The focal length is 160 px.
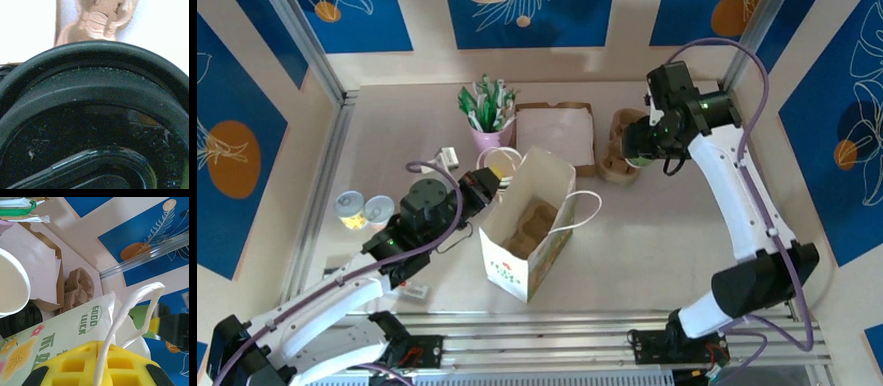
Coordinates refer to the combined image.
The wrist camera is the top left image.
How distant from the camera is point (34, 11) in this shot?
1.014 feet

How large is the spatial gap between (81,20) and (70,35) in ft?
0.103

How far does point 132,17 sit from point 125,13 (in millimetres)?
84

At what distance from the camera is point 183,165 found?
0.063 m

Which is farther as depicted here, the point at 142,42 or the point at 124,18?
the point at 142,42

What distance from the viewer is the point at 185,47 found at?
0.334 m

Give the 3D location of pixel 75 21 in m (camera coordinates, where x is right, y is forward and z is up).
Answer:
(-0.033, 0.264, 0.125)

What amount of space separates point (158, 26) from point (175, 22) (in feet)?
0.117

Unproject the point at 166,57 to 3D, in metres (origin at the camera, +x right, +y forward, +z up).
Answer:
(0.156, 0.334, 0.081)

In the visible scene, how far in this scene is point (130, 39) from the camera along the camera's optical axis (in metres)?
0.336

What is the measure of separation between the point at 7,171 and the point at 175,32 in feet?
1.256

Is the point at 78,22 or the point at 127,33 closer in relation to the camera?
the point at 78,22

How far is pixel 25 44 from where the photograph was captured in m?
0.313

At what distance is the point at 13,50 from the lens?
12.38 inches

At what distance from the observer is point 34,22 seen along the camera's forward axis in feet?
1.017

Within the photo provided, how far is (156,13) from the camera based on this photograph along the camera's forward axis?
0.334 meters

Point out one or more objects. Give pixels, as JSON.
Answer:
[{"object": "coffee", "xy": [95, 129]}]
